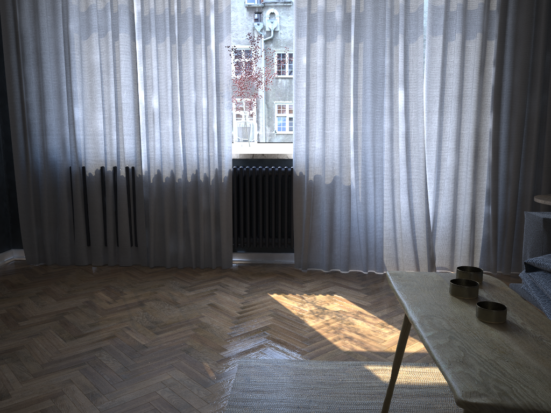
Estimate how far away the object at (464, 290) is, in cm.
122.5
